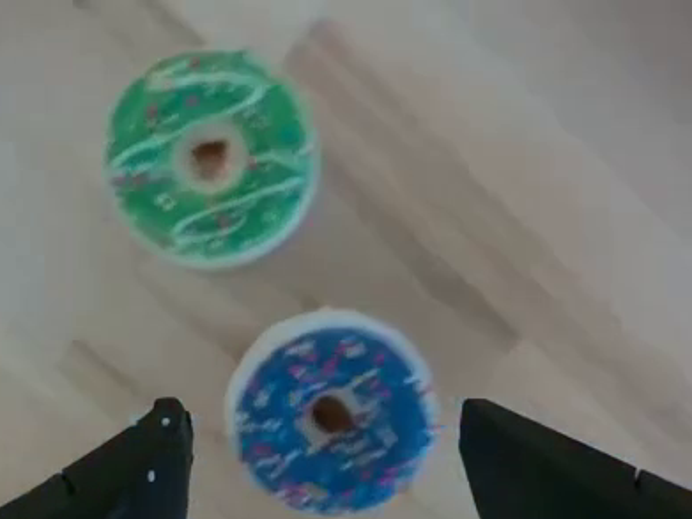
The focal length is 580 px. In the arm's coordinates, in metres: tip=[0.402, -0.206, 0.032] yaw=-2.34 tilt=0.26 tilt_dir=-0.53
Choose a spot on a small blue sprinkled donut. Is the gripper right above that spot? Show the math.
Small blue sprinkled donut: at (328, 411)
Going straight down, the gripper lands at: (324, 394)
Gap right in the picture ≈ 0.001 m
Gap up in the picture ≈ -0.005 m
Picture right, in the arm's axes = (cos(yaw), sin(yaw)) = (cos(-2.34), sin(-2.34)) = (-0.696, -0.718)
Picture up, in the arm's axes = (-sin(yaw), cos(yaw)) = (0.718, -0.696)
Move = gap right × picture right + gap up × picture up = 0.001 × (-0.696, -0.718) + (-0.005) × (0.718, -0.696) = (-0.004, 0.003) m
Target = tip + move = (0.402, -0.206) + (-0.004, 0.003) = (0.398, -0.203) m
Length of the move = √((-0.004)² + 0.003²) = 0.005 m
Lined up (within 0.02 m)? 0.005 < 0.02, so yes
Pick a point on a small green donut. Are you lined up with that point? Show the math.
Small green donut: at (213, 162)
Going straight down, the gripper lands at: (324, 394)
Gap right in the picture ≈ -0.026 m
Gap up in the picture ≈ 0.051 m
Picture right, in the arm's axes = (cos(yaw), sin(yaw)) = (cos(-2.34), sin(-2.34)) = (-0.696, -0.718)
Picture up, in the arm's axes = (-sin(yaw), cos(yaw)) = (0.718, -0.696)
Move = gap right × picture right + gap up × picture up = -0.026 × (-0.696, -0.718) + 0.051 × (0.718, -0.696) = (0.055, -0.017) m
Target = tip + move = (0.402, -0.206) + (0.055, -0.017) = (0.457, -0.223) m
Length of the move = √(0.055² + (-0.017)²) = 0.058 m
Lined up (within 0.02 m)? 0.058 ≥ 0.02, so no
